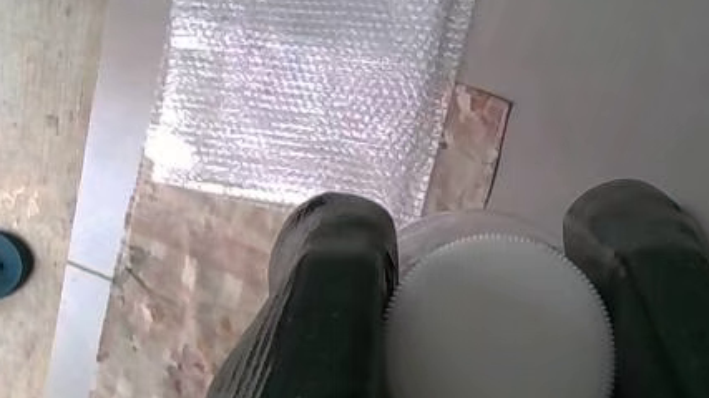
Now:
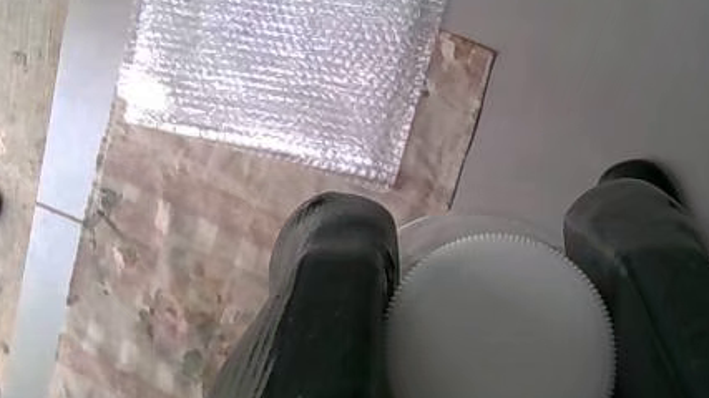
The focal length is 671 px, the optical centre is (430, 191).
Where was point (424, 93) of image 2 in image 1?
[442, 145]
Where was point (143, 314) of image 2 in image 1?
[171, 369]
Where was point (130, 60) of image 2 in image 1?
[157, 121]
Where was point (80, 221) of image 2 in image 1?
[109, 278]
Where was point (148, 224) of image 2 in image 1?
[175, 280]
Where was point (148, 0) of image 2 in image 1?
[174, 64]
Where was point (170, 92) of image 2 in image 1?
[195, 151]
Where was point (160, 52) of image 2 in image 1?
[185, 112]
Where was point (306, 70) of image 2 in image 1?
[326, 126]
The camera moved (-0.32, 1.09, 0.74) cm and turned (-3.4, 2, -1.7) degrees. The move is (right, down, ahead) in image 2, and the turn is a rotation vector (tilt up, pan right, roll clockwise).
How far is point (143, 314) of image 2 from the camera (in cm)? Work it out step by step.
In image 1: (171, 369)
Lens distortion: small
Without the rotation = (171, 369) rotated by (3.4, -2, 1.7) degrees = (143, 321)
Disparity in y = 321 - 314 = 7 px, too small to triangulate
Estimated depth ≈ 77.0 cm
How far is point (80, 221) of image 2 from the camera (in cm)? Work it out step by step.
In image 1: (109, 278)
Lens distortion: small
Without the rotation = (109, 278) rotated by (3.4, -2, 1.7) degrees = (80, 229)
Disparity in y = 229 - 221 = 8 px, too small to triangulate
Estimated depth ≈ 78.0 cm
